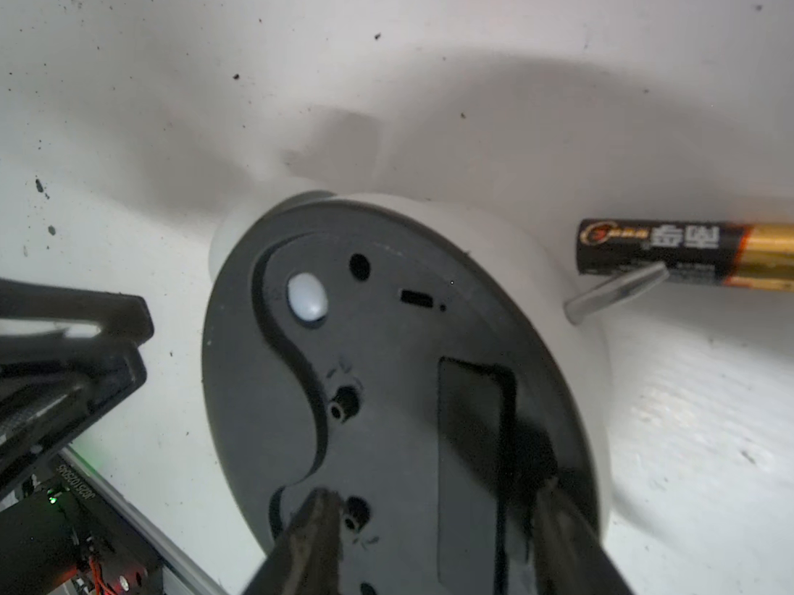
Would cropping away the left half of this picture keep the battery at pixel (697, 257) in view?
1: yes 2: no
1

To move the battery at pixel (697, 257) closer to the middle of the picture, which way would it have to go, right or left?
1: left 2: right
1

